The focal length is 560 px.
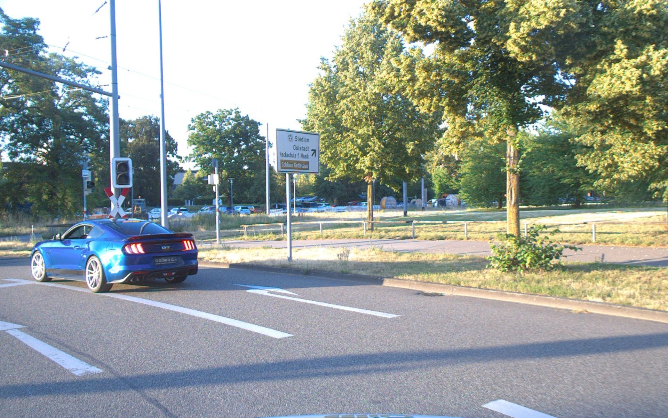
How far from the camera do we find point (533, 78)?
12262 mm

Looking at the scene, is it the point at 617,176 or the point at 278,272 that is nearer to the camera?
the point at 278,272

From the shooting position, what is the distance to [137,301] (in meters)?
9.44

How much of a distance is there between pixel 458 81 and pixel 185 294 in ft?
22.6

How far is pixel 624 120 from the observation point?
492 inches

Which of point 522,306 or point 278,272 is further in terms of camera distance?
point 278,272

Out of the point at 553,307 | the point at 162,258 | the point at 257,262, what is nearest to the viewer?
the point at 553,307

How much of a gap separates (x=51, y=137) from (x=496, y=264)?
3946cm

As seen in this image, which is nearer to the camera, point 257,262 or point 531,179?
point 257,262

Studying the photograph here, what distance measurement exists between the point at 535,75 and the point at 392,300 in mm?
7429

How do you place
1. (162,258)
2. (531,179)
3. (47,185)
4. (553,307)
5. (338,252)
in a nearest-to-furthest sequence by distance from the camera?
(553,307)
(162,258)
(338,252)
(47,185)
(531,179)

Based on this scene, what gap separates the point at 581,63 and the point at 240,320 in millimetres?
8463

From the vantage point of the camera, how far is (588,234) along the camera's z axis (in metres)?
19.1

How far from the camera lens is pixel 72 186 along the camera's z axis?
42.5 m

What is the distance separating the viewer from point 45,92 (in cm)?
3339

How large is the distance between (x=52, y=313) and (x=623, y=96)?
1075 cm

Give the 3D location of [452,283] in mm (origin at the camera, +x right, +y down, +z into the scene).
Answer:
(2085, 1370, 10372)

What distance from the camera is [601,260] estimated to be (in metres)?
13.0

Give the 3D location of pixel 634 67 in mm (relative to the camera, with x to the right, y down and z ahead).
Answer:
(5245, -2337, 9999)

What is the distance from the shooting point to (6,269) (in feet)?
51.9

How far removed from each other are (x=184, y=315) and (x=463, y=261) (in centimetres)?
818

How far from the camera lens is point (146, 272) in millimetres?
10011

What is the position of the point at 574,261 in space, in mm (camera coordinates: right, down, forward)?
(5553, 1257, 13280)
